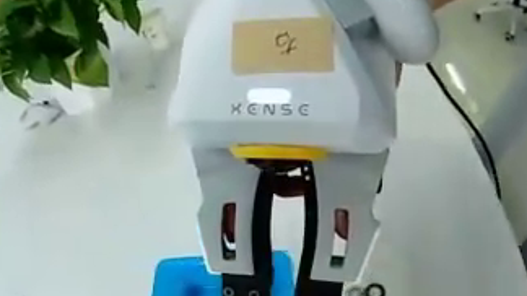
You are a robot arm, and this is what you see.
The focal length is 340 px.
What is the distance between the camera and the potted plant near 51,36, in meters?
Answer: 0.426 m
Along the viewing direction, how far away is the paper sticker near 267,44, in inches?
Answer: 3.1 in
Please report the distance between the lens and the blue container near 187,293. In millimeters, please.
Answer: 313 mm
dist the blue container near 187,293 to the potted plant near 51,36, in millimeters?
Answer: 431 mm
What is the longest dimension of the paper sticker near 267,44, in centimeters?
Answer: 2.4 cm
